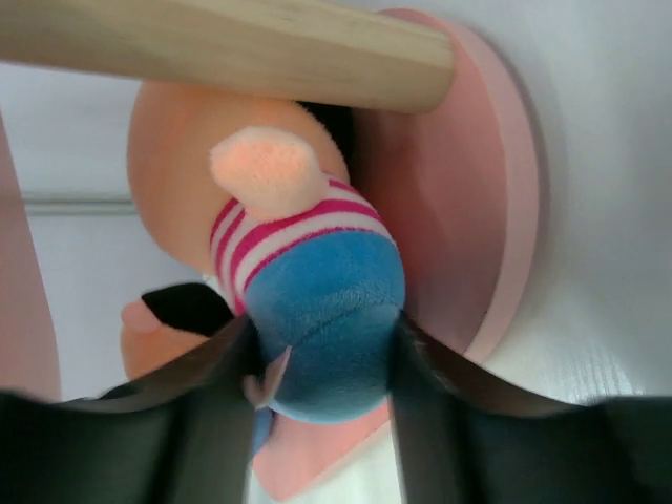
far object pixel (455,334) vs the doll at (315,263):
Pixel (455,334).
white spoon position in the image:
White spoon not found.
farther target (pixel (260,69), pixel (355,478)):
Pixel (355,478).
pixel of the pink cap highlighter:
Not visible.
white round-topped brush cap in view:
False.
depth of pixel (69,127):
0.46 m.
